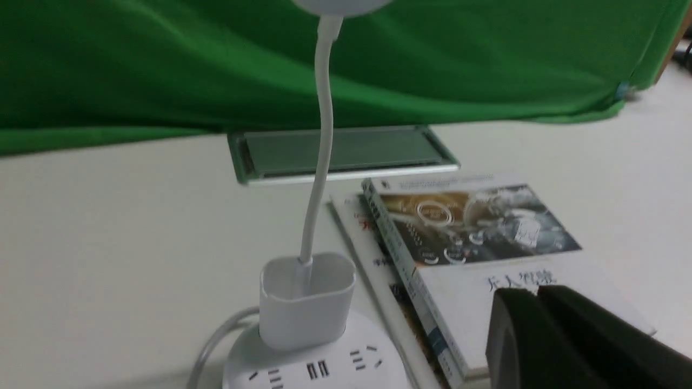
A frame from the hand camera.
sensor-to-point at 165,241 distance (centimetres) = 48.2
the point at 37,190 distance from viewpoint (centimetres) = 52.0
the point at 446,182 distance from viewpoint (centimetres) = 55.6
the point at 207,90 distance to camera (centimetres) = 60.1
